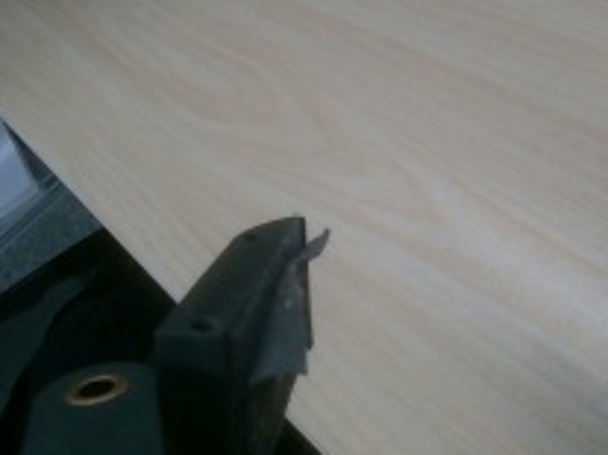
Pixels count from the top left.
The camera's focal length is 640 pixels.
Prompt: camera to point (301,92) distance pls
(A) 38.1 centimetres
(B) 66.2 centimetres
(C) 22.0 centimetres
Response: (C) 22.0 centimetres

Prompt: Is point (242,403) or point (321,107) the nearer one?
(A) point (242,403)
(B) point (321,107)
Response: (A) point (242,403)

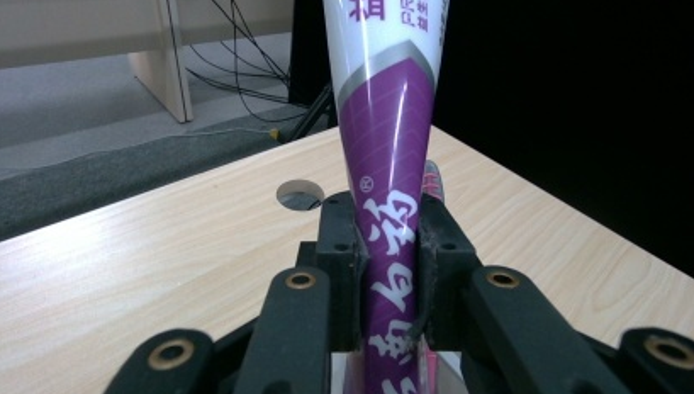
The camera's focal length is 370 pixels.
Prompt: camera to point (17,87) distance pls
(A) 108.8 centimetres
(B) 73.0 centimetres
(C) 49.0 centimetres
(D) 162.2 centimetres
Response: (D) 162.2 centimetres

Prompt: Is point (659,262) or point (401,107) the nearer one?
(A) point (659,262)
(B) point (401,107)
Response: (B) point (401,107)

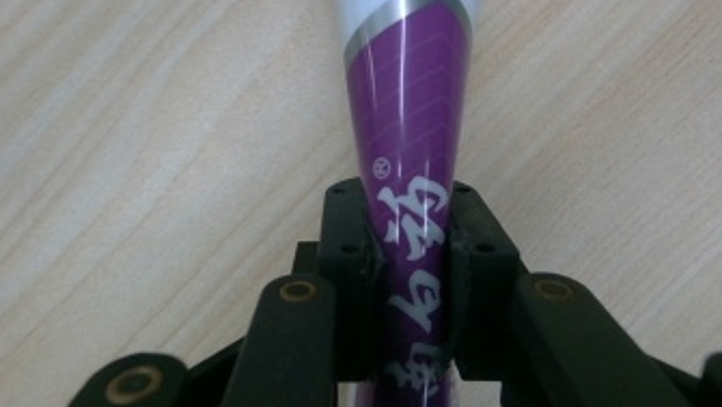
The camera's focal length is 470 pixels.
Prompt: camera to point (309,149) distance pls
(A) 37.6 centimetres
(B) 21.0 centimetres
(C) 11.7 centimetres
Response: (C) 11.7 centimetres

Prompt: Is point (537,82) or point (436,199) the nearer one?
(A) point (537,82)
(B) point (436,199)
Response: (B) point (436,199)

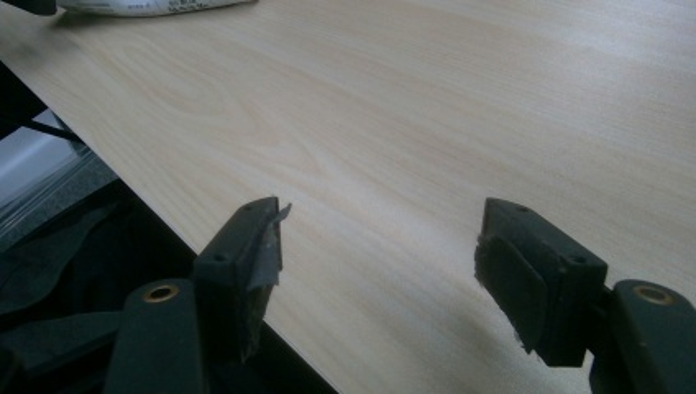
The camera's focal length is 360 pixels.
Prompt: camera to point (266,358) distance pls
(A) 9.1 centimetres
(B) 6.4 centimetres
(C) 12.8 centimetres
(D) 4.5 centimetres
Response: (C) 12.8 centimetres

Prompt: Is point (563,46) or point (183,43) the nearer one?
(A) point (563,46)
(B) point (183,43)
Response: (A) point (563,46)

